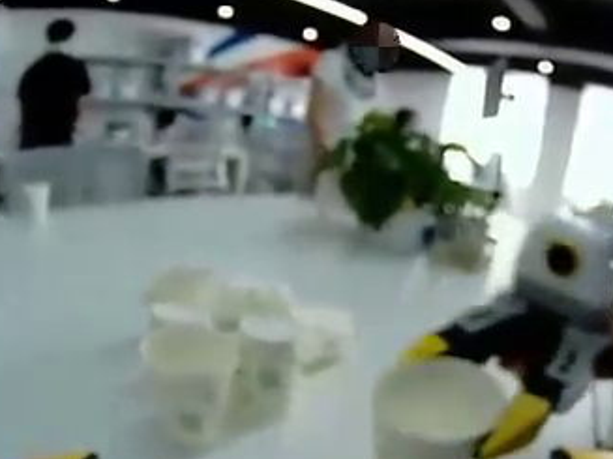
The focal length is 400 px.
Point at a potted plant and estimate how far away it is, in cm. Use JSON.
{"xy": [396, 186], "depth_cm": 80.7}
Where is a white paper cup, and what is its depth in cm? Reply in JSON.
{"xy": [433, 405], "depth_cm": 20.6}
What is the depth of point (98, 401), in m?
0.31
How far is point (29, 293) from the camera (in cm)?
46.9
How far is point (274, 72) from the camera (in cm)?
513.0
